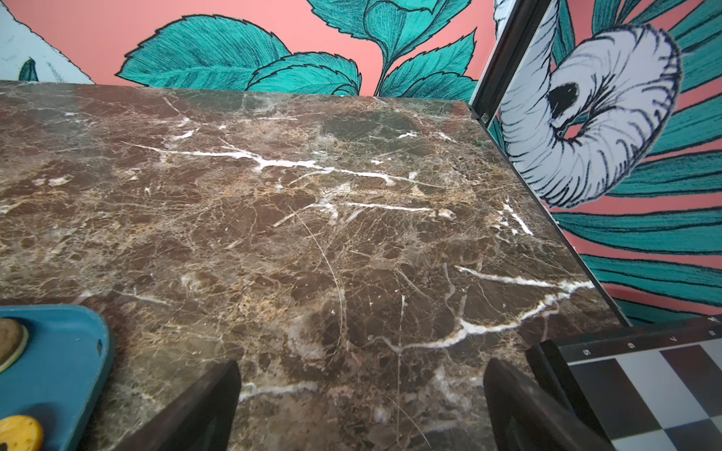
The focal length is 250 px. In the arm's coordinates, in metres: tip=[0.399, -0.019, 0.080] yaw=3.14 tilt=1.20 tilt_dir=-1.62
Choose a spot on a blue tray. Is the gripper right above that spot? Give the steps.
Blue tray: at (61, 324)
Spot straight below the gripper: (347, 406)
Gap right in the picture ≈ -0.159 m
Gap up in the picture ≈ 0.031 m
Picture right, in the arm's axes = (cos(yaw), sin(yaw)) = (cos(3.14), sin(3.14)) = (-1.000, 0.002)
Picture up, in the arm's axes = (-sin(yaw), cos(yaw)) = (-0.002, -1.000)
Move = gap right × picture right + gap up × picture up = -0.159 × (-1.000, 0.002) + 0.031 × (-0.002, -1.000) = (0.159, -0.031) m
Goal = tip + move = (0.399, -0.019) + (0.159, -0.031) = (0.558, -0.050) m
Distance to move = √(0.159² + (-0.031)²) = 0.162 m
Lined up (within 0.02 m)? 0.162 ≥ 0.02, so no
